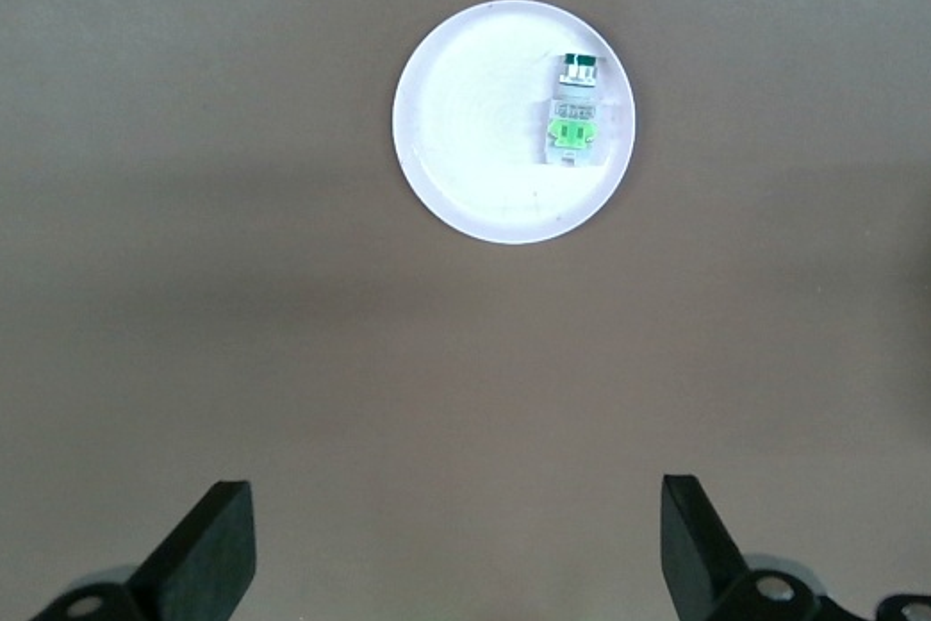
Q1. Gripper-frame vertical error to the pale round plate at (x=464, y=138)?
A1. up by 10.2cm

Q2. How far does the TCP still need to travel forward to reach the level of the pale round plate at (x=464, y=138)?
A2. 39.0cm

